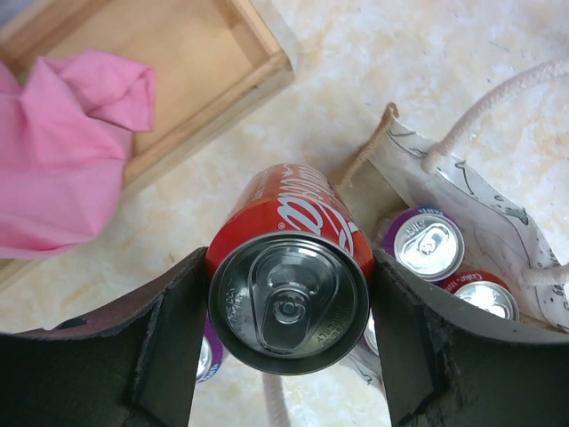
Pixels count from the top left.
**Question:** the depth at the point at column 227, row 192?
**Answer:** about 417 mm

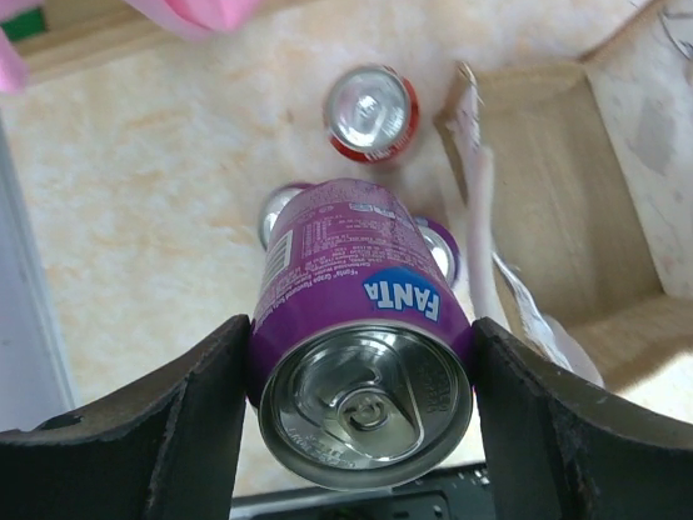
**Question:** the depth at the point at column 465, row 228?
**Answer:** about 425 mm

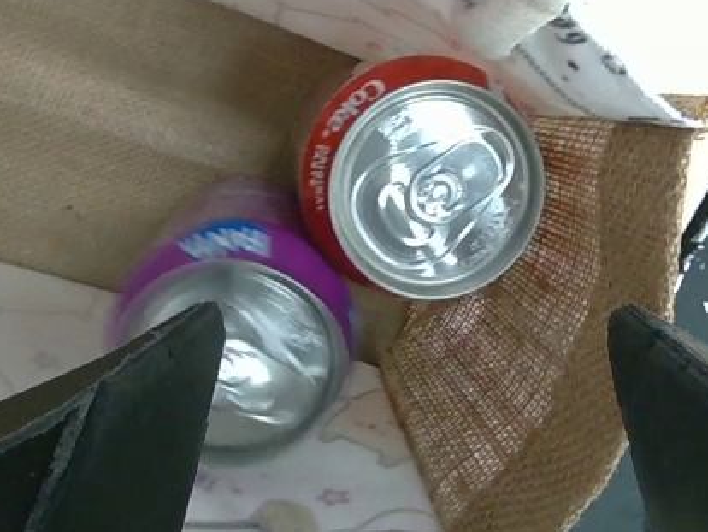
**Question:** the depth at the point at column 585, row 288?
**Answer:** about 161 mm

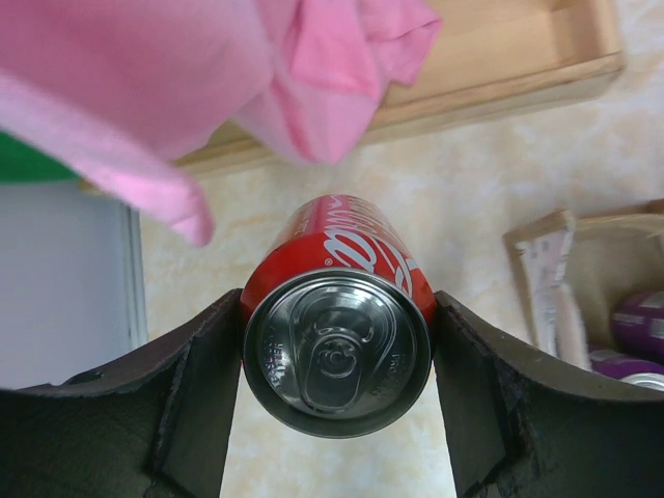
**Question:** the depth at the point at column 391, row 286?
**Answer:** about 112 mm

